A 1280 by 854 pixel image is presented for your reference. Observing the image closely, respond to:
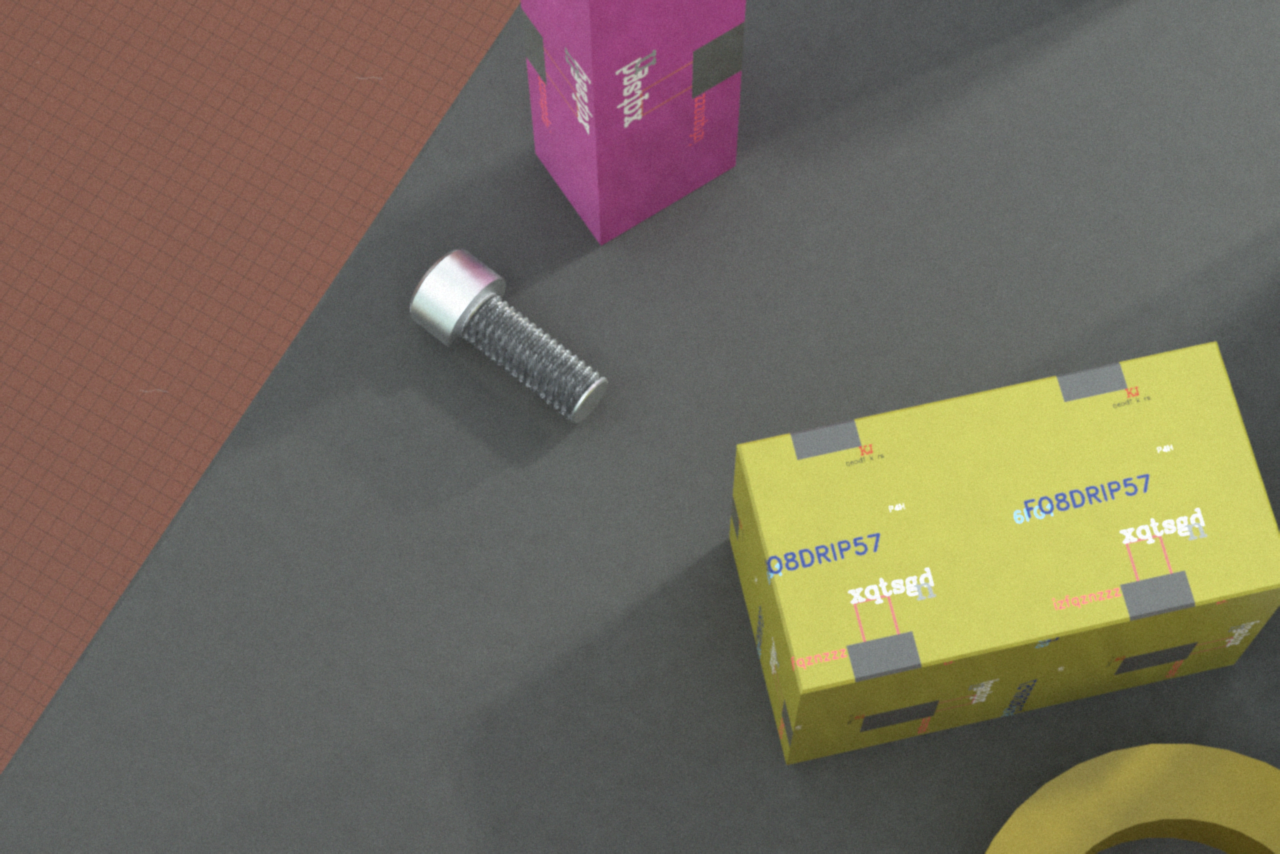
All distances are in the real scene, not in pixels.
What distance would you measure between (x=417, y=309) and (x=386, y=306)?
23 mm

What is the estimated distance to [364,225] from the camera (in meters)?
1.506

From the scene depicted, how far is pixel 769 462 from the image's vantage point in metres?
0.660

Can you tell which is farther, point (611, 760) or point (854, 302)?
point (854, 302)

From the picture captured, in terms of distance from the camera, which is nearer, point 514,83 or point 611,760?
point 611,760

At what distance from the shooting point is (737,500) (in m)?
0.689

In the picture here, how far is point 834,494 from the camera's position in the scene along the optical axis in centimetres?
65.7

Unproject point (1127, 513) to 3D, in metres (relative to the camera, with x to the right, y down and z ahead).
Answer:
(0.121, 0.021, 0.654)

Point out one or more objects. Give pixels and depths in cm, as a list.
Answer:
- box (1003,551): 65.1 cm

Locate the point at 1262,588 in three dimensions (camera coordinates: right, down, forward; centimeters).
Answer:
(15.3, 4.0, 64.8)

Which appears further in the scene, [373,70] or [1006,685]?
[373,70]

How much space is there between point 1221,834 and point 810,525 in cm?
14.1

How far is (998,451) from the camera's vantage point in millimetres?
660

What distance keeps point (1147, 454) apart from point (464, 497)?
0.633 ft

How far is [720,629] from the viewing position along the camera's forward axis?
724 millimetres

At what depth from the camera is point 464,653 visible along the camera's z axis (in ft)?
2.368

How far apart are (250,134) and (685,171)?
815 mm

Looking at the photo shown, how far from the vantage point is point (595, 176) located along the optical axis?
28.46 inches
